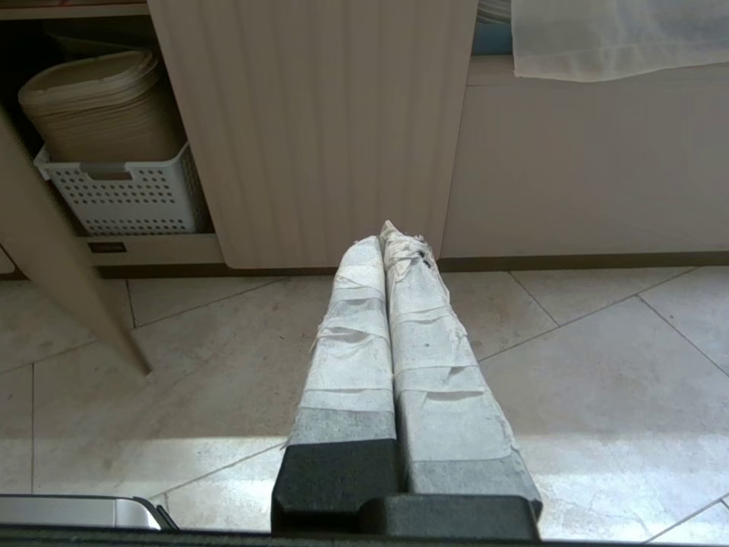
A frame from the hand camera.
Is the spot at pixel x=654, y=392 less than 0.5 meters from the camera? no
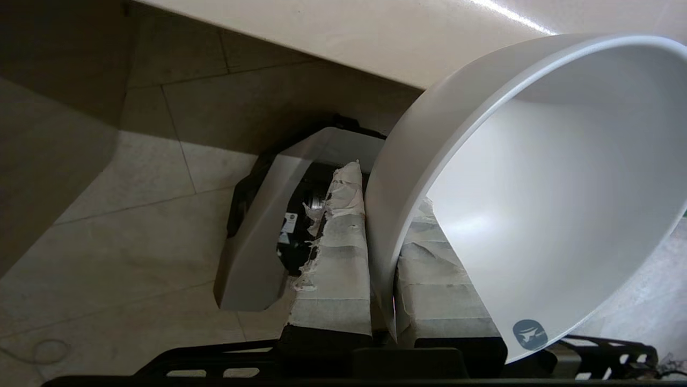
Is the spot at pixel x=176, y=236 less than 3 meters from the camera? yes
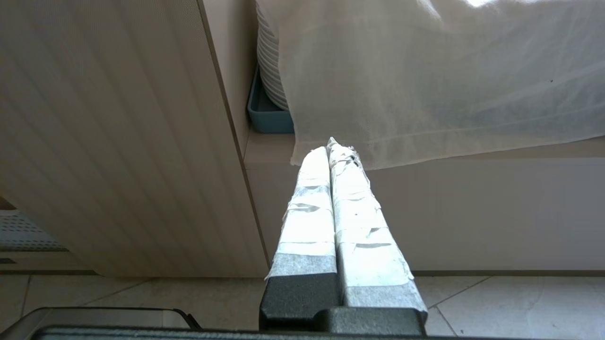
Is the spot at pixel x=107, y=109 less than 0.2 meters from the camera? no
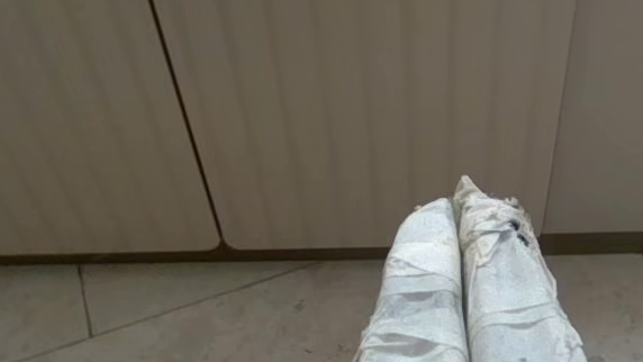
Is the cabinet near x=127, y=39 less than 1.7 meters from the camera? yes
